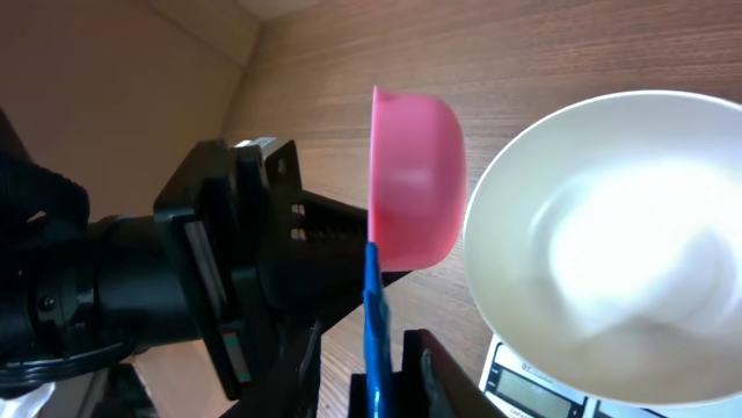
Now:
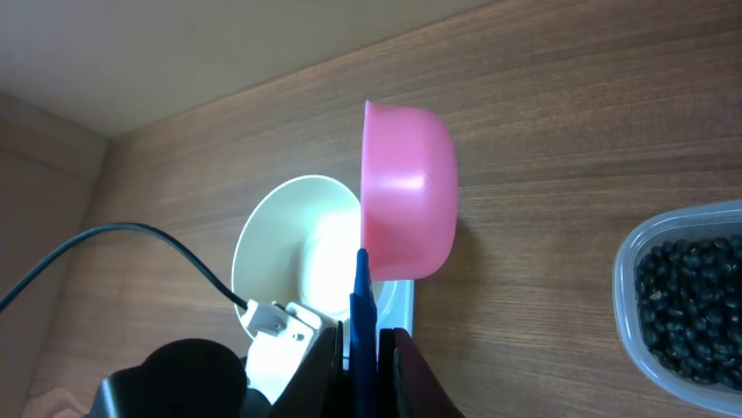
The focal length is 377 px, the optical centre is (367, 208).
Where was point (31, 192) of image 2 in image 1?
[186, 69]
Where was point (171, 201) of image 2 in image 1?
[330, 102]
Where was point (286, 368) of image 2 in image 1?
out of view
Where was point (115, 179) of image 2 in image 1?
[265, 68]
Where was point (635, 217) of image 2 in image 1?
out of view
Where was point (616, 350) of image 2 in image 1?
out of view
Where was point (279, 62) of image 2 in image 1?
out of view
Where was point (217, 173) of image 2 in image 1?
[399, 76]
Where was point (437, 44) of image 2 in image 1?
out of view
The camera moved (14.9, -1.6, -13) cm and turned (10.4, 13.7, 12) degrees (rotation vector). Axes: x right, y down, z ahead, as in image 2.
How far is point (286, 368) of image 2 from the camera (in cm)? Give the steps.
Same point in image 1: out of view, so can't triangulate
Depth by eye ~ 27.7 cm
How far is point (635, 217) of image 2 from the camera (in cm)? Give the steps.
Same point in image 1: out of view, so can't triangulate
Depth by eye ~ 30.8 cm
